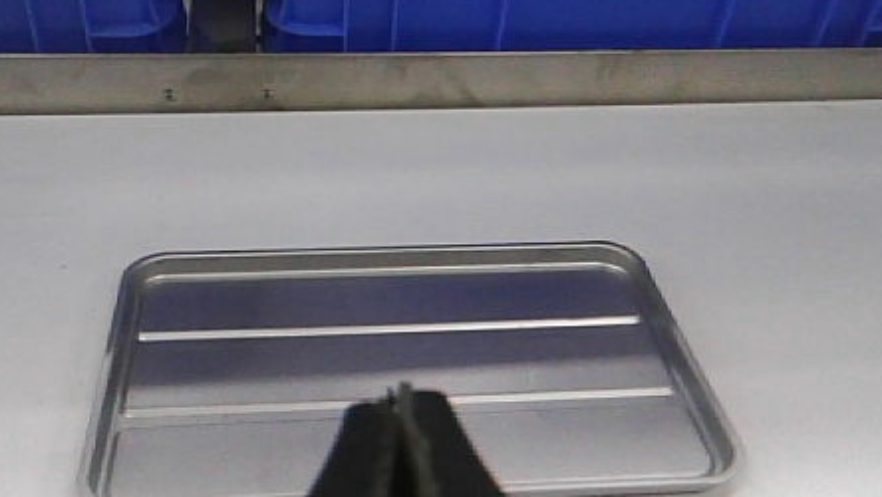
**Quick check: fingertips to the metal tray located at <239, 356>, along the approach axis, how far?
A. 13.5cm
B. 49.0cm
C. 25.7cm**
C

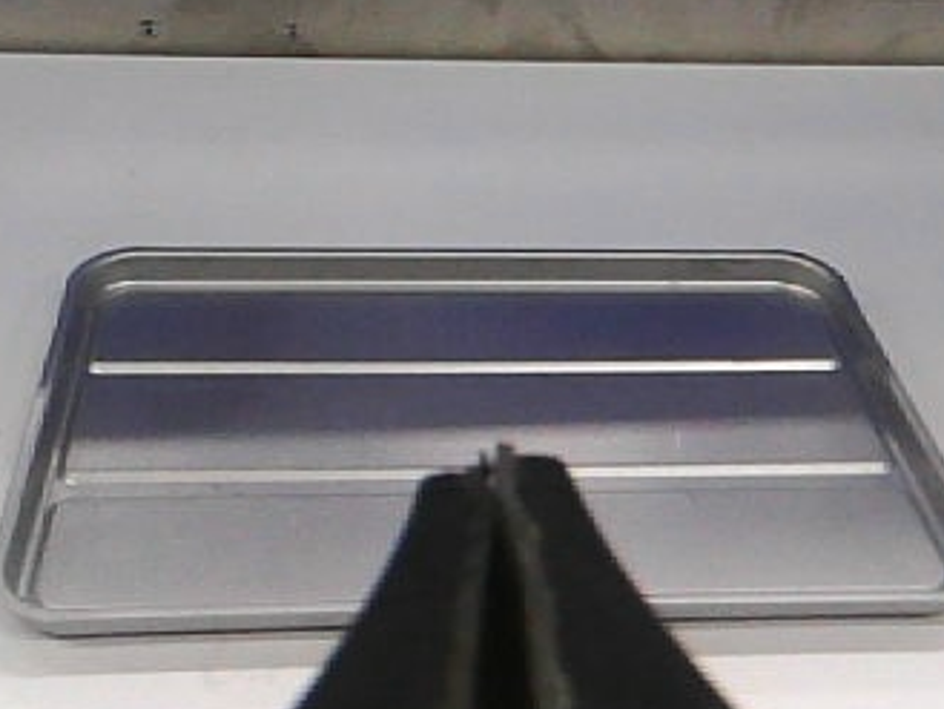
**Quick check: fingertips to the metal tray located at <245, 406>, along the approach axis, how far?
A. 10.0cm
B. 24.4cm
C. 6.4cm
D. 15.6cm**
B

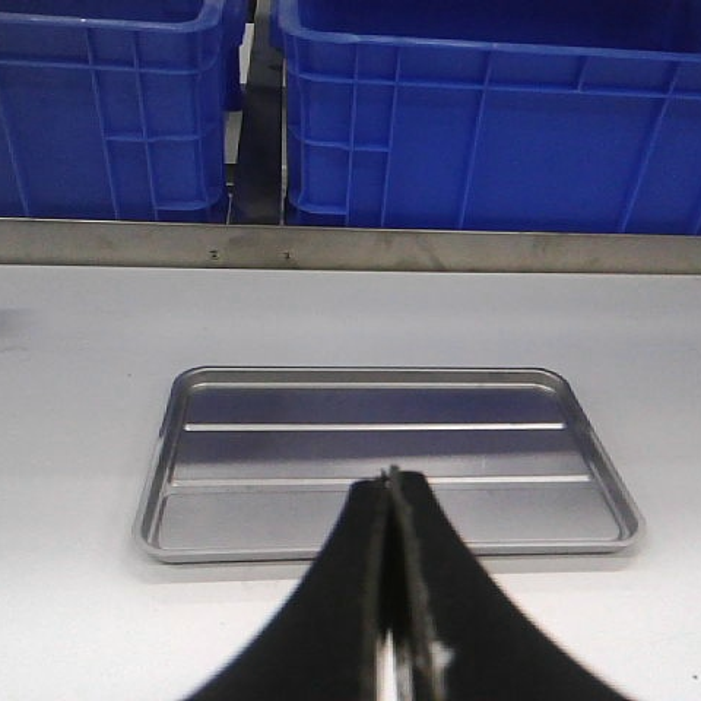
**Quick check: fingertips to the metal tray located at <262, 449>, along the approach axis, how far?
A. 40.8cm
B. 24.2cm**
B

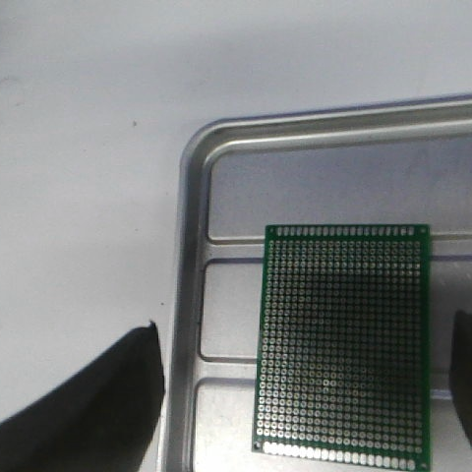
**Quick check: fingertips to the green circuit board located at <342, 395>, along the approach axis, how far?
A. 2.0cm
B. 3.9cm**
B

